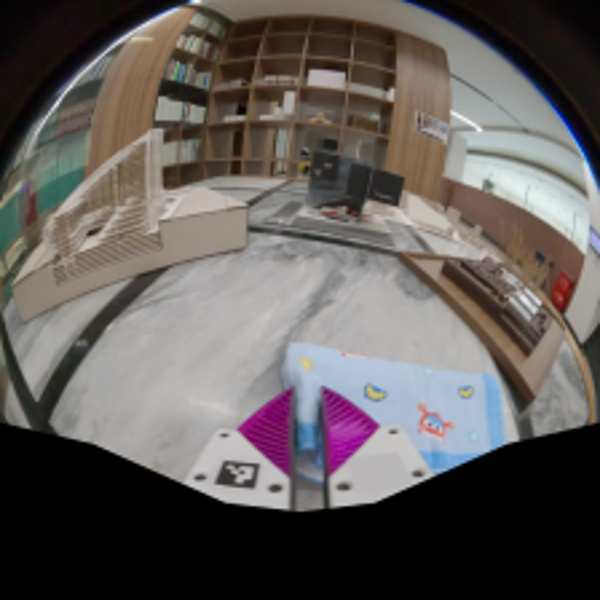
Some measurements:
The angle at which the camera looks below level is 35 degrees.
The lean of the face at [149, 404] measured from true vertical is 90 degrees.
